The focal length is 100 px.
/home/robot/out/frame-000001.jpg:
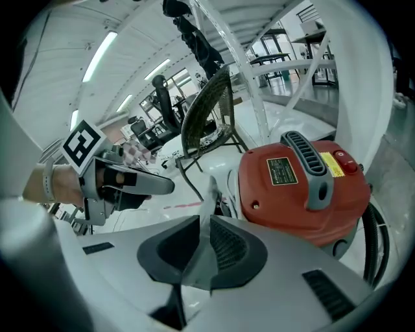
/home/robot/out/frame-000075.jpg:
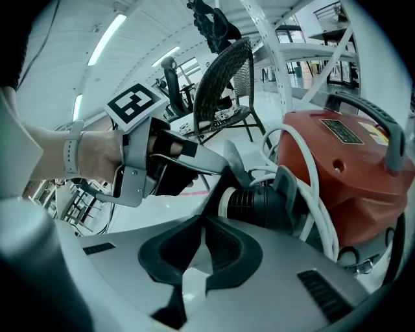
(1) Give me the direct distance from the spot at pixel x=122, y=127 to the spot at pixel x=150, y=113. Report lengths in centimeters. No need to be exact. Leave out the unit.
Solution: 3
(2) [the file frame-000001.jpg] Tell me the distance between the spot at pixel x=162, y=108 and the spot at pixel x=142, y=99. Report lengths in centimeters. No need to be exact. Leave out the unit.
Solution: 457
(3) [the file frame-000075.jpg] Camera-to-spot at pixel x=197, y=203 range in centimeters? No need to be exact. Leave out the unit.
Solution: 60
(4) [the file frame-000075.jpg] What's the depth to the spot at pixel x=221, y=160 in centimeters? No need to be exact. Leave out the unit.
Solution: 14
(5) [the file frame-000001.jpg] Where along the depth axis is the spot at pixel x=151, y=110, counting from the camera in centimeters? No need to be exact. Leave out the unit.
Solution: 418
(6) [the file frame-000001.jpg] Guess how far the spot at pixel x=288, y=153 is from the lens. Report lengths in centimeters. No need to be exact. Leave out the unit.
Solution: 15
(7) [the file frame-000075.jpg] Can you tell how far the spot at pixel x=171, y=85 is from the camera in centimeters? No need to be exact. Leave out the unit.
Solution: 83
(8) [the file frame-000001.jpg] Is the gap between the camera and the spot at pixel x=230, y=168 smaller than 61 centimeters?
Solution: No.
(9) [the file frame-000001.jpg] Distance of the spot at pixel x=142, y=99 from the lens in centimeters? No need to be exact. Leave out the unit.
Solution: 370
